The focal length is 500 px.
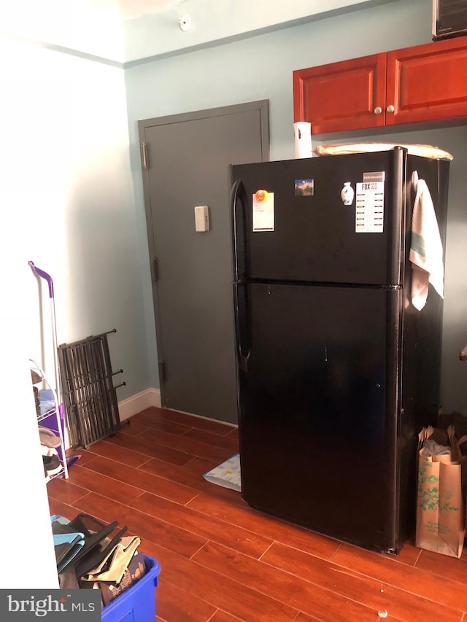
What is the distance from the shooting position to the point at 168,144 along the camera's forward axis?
10.8 feet

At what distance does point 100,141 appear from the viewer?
3299mm

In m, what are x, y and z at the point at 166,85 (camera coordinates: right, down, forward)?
(-0.44, -1.46, 3.24)

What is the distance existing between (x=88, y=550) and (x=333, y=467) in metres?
1.05

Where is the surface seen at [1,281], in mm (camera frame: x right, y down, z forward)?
(-479, -62, 1040)

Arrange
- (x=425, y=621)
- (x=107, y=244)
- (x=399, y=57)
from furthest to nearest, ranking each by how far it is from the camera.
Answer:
(x=107, y=244)
(x=399, y=57)
(x=425, y=621)

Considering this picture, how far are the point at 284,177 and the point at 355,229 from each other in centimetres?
38

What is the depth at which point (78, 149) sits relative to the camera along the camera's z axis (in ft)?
10.3

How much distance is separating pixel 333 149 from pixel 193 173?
1.41 metres

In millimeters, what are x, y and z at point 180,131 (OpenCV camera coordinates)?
(-339, -1149, 3217)

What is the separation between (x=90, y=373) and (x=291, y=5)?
2.44m

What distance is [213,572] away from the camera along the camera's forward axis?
211cm

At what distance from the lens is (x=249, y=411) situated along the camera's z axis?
237cm

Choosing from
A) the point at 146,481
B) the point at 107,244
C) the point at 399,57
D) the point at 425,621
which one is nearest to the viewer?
the point at 425,621

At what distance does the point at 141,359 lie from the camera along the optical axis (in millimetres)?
3768

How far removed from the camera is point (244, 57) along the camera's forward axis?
291 centimetres

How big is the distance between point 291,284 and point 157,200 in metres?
1.64

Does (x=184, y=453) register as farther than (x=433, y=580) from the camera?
Yes

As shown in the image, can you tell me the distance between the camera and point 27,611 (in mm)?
1160

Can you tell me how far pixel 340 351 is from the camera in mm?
2068

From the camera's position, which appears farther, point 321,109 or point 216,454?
point 216,454

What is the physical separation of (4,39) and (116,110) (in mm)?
845

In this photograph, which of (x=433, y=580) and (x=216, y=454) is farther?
(x=216, y=454)
